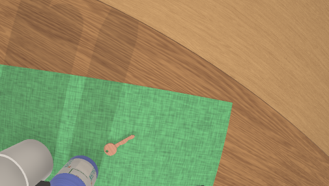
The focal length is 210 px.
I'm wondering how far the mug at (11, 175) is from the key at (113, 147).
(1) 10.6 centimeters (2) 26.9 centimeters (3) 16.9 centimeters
(3) 16.9 centimeters
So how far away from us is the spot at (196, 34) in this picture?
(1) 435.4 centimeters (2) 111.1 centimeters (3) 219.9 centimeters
(2) 111.1 centimeters
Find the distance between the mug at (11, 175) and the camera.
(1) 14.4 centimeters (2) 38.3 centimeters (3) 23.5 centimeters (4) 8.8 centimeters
(3) 23.5 centimeters
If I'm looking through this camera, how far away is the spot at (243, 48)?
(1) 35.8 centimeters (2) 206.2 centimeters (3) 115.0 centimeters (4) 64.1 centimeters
(3) 115.0 centimeters
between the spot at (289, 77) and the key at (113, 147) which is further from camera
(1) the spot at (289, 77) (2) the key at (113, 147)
(1) the spot at (289, 77)
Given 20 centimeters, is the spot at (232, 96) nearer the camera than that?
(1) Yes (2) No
(2) No
